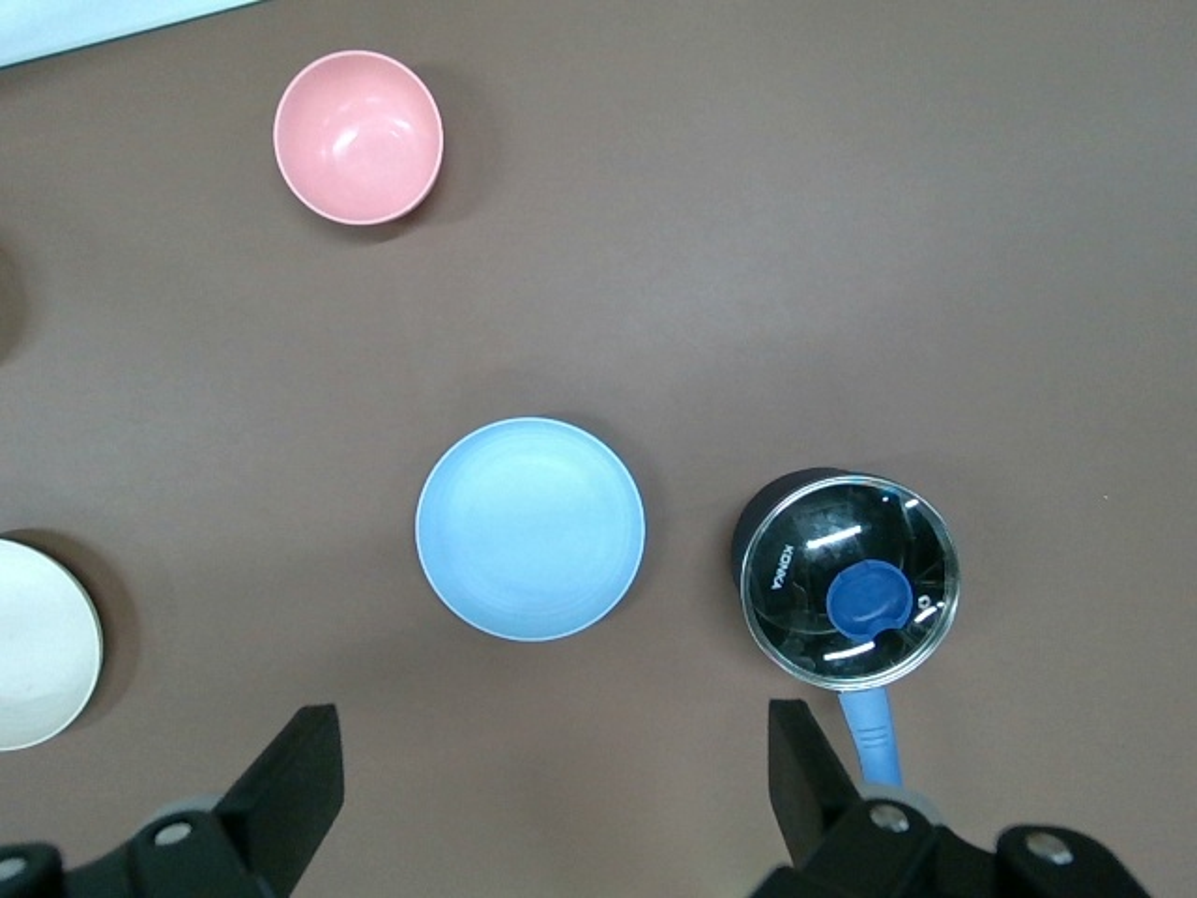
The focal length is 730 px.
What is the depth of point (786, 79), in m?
0.61
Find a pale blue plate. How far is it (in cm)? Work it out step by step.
Location: (528, 530)
Opposite edges: (416, 529), (646, 529)
Size in pixels = 646 − 416 = 230 px
True size ≈ 20.1 cm
Depth = focal length × true size ÷ size in pixels = 730 × 20.1 ÷ 230 = 63.8 cm
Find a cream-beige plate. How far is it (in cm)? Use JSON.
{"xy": [34, 642], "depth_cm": 64.4}
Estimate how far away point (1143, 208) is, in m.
0.61
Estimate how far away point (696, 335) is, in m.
0.64
